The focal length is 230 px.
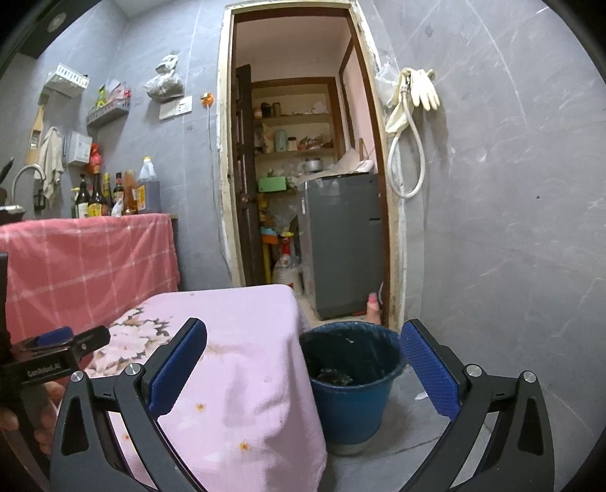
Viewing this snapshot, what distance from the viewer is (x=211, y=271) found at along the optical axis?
36.79 inches

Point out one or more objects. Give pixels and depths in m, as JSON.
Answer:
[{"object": "pink floral-clothed tabletop", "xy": [242, 363], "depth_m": 0.312}]

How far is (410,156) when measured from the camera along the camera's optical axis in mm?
867

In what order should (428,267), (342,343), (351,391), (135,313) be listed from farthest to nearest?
(428,267), (342,343), (135,313), (351,391)

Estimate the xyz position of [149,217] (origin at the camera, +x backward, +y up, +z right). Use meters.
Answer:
(-0.657, 0.116, -0.507)

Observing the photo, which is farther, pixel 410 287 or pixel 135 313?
pixel 410 287

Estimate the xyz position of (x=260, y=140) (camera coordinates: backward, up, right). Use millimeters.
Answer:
(-2016, 1065, -378)

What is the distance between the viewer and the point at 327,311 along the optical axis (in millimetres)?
1391

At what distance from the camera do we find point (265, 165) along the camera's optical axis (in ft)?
6.824

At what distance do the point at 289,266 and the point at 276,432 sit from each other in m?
1.645

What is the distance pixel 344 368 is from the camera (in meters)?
0.612

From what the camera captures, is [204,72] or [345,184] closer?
[204,72]

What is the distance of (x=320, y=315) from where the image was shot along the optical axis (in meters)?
1.392

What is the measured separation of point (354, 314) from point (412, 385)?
0.690 m

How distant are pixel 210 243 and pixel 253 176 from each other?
3.231ft

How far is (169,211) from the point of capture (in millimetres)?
877

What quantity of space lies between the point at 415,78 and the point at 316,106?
1.621 m

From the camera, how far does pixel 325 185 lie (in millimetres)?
1258
